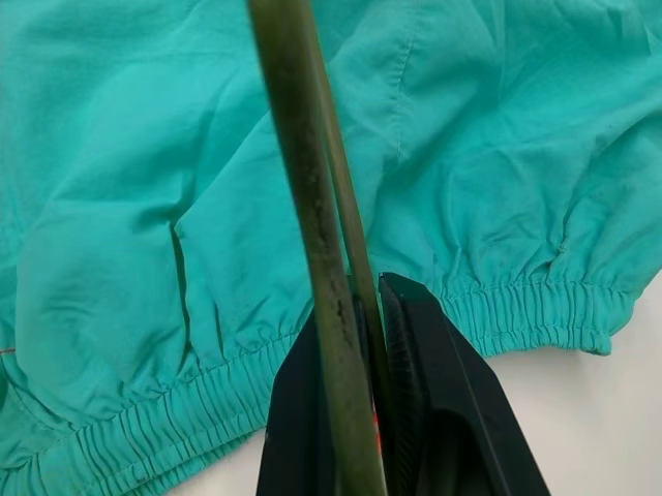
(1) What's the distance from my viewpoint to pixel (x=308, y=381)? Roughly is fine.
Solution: Looks like 0.07 metres.
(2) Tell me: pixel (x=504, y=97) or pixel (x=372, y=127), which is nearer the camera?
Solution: Closer: pixel (x=372, y=127)
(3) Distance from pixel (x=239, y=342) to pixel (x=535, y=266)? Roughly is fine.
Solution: Estimated: 0.10 metres.
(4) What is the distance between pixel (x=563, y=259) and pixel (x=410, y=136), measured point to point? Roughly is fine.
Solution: Roughly 0.07 metres.
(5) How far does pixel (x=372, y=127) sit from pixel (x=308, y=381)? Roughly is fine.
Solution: They're about 0.08 metres apart.
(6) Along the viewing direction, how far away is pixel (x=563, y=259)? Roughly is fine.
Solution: Around 0.14 metres.
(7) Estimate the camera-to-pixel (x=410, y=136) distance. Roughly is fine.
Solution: Estimated at 0.13 metres.
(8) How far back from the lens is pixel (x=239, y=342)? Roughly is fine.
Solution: 0.12 metres, roughly.
